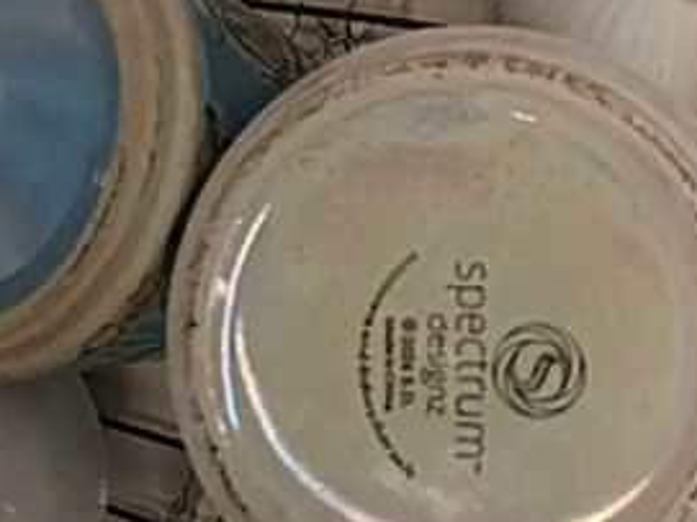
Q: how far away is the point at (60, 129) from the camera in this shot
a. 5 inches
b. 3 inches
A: a.
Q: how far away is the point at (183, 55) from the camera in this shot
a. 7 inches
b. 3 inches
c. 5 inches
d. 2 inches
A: c.
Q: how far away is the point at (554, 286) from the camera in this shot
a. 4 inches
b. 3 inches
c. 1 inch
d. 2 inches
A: a.
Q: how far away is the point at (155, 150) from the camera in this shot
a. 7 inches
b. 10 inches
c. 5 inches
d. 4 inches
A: c.
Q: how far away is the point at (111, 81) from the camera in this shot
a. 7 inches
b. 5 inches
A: b.
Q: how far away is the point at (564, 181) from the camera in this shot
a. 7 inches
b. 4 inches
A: b.
